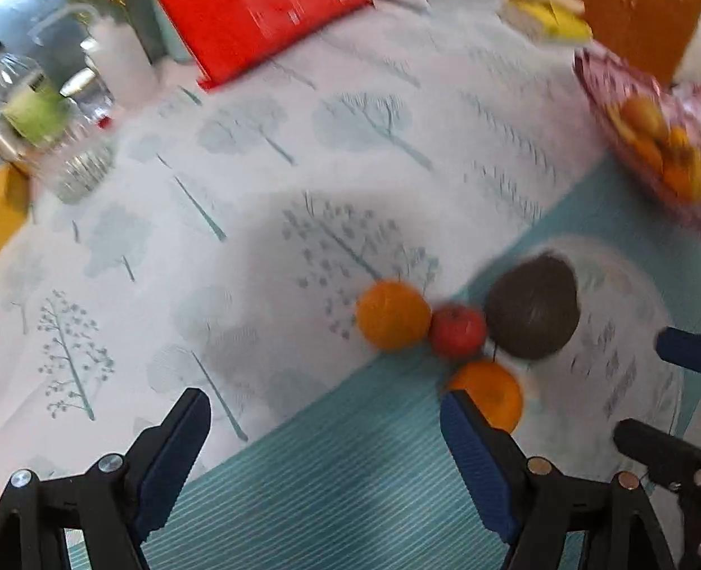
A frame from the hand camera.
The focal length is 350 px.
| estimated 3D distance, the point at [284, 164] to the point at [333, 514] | 0.26 meters |
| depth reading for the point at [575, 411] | 0.18 meters |
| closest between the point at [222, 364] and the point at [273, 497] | the point at [273, 497] |
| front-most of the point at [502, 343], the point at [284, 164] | the point at [502, 343] |
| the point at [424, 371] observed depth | 0.20 meters |
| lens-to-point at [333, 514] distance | 0.17 meters |
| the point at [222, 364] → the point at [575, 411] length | 0.24 meters |
